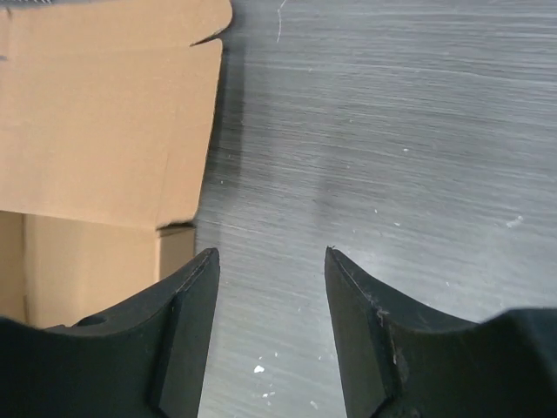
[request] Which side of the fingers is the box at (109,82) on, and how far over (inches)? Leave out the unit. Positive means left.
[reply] 6.9
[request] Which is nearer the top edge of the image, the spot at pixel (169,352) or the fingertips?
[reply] the fingertips
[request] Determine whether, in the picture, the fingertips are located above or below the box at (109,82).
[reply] below
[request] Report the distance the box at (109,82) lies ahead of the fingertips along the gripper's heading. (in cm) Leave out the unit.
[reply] 26.0
